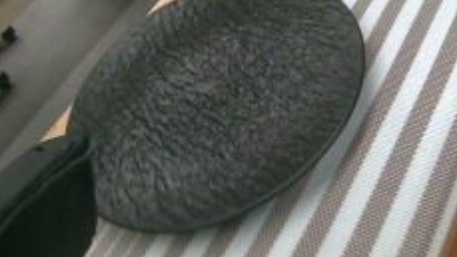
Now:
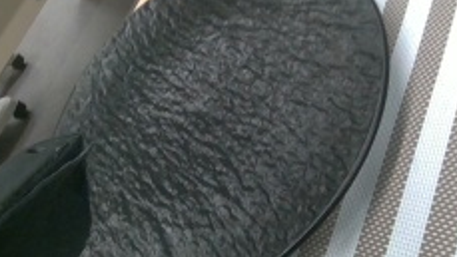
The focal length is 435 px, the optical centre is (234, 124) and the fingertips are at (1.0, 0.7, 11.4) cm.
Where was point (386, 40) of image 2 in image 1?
[364, 62]
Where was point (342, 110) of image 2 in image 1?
[323, 106]
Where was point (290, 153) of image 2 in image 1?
[278, 132]
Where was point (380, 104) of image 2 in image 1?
[351, 106]
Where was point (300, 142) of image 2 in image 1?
[287, 125]
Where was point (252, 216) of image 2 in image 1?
[241, 173]
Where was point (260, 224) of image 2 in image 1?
[247, 179]
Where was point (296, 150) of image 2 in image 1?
[283, 130]
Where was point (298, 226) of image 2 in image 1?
[277, 183]
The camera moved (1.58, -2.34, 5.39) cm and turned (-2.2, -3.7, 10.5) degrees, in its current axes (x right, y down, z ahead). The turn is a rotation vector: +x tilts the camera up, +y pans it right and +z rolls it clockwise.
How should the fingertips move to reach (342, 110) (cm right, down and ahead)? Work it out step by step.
In image 1: (323, 106)
Lens distortion: small
With the camera's turn undone = (323, 106) rotated by (2.2, 3.7, -10.5) degrees = (346, 70)
Shift in y = 70 - 110 = -40 px
Pixels from centre = 70 - 124 = -54 px
Depth = (focal length * move down - pixels from centre * move ahead) / shift = (435 * (-2.34) - (-54) * 5.39) / (-40) = (-1017.9 - (-291.06)) / (-40) = -726.84 / (-40) = 18.2 cm
Right of the camera = (x - centre x) * depth / focal length = (342 - 234) * 18.2 / 435 = 4.5 cm
Down from the camera = (y - centre y) * depth / focal length = (110 - 124) * 18.2 / 435 = -0.6 cm
From the fingertips = (right, down, depth) - fingertips = (4.5, -0.6, 18.2) - (1.0, 0.7, 11.4) = (3.5, -1.3, 6.8) cm
Between the fingers? no
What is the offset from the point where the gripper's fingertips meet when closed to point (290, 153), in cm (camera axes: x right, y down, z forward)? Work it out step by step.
In image 1: (278, 132)
Lens distortion: small
With the camera's turn undone = (278, 132) rotated by (2.2, 3.7, -10.5) degrees = (306, 105)
Shift in y = 105 - 153 = -48 px
Pixels from centre = 105 - 124 = -19 px
Depth = (focal length * move down - pixels from centre * move ahead) / shift = (435 * (-2.34) - (-19) * 5.39) / (-48) = (-1017.9 - (-102.41)) / (-48) = -915.49 / (-48) = 19.1 cm
Right of the camera = (x - centre x) * depth / focal length = (290 - 234) * 19.1 / 435 = 2.5 cm
Down from the camera = (y - centre y) * depth / focal length = (153 - 124) * 19.1 / 435 = 1.3 cm
From the fingertips = (right, down, depth) - fingertips = (2.5, 1.3, 19.1) - (1.0, 0.7, 11.4) = (1.5, 0.6, 7.7) cm
Between the fingers? no
